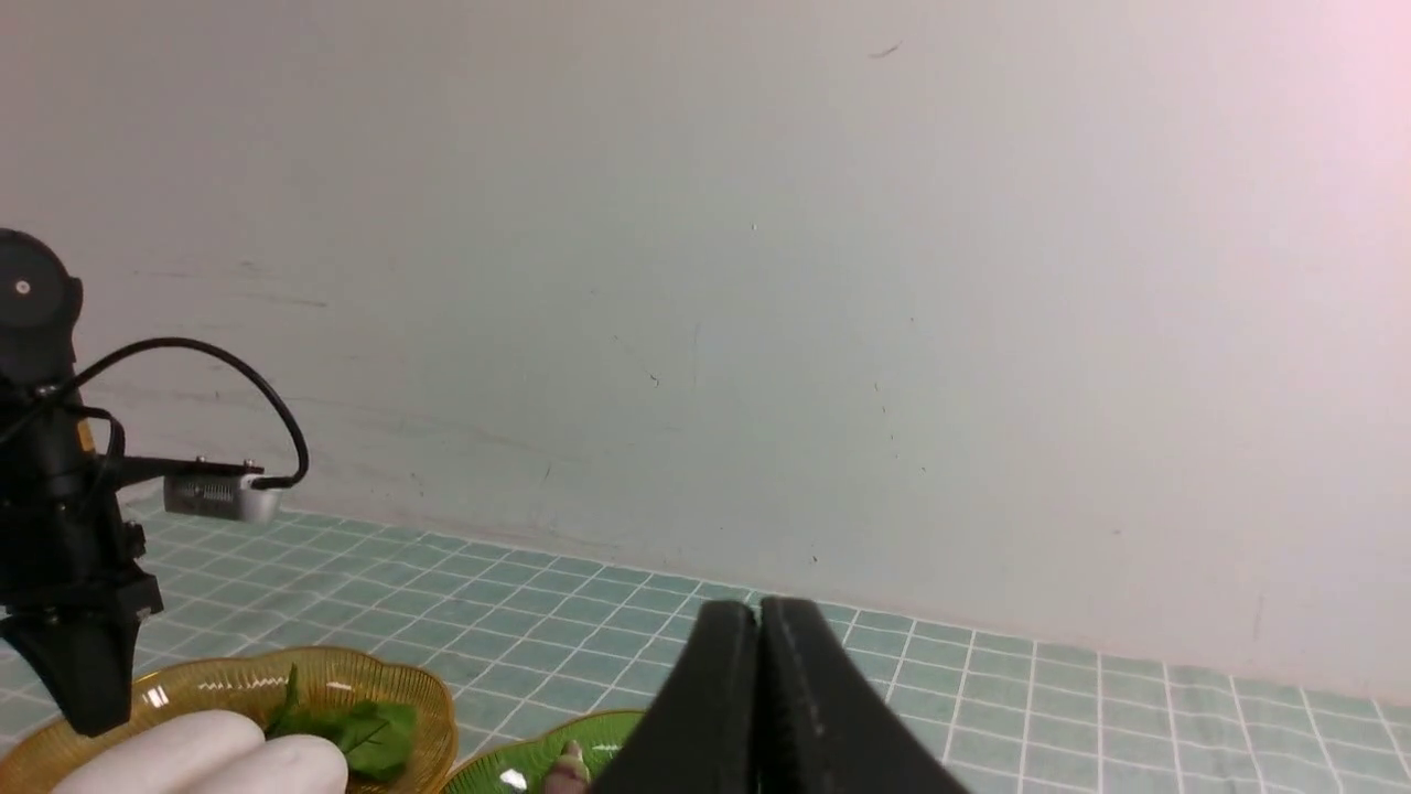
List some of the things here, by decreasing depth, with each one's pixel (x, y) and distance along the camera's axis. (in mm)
green leafy vegetable: [374, 738]; 618 mm
white oblong object: [168, 757]; 556 mm

